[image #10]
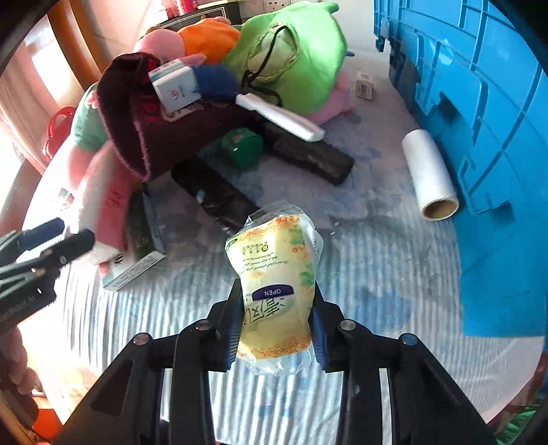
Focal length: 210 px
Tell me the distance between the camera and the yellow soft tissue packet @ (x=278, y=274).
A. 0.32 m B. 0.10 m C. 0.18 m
B
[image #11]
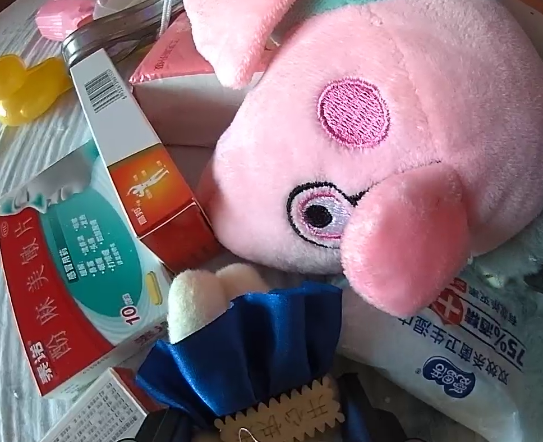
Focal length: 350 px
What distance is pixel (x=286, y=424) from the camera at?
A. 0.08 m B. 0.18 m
A
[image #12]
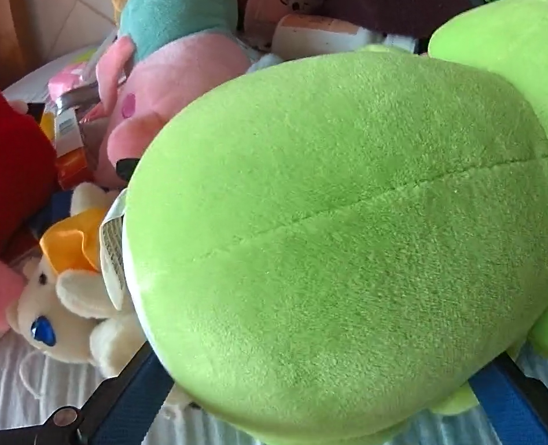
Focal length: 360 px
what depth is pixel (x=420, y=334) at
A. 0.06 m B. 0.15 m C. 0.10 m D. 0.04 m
A
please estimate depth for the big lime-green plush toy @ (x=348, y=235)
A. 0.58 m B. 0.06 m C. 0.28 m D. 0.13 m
B
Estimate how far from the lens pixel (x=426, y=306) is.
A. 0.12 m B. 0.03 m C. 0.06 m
C
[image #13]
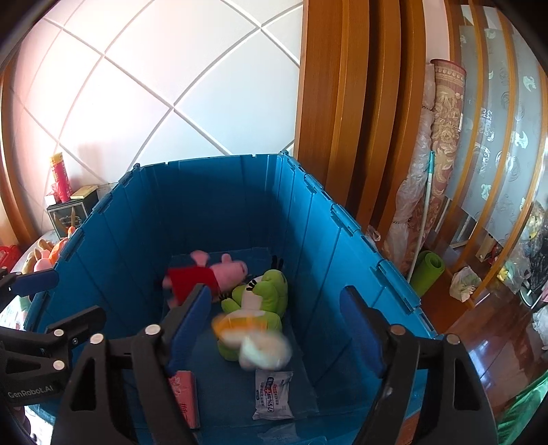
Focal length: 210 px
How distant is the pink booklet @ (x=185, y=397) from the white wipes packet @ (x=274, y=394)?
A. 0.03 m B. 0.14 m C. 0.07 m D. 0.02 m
B
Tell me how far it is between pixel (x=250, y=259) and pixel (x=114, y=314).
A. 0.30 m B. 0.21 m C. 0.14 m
A
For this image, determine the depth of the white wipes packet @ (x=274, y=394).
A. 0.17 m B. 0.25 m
B
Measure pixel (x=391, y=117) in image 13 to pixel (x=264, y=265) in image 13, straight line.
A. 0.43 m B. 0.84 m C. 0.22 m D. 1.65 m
A
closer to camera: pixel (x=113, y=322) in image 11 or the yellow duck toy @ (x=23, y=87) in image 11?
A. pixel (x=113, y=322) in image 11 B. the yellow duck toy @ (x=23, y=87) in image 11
A
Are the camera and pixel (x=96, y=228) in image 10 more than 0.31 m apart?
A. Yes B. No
B
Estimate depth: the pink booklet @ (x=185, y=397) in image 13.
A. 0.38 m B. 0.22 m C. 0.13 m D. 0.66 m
B
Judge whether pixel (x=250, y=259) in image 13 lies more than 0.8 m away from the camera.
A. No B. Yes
A
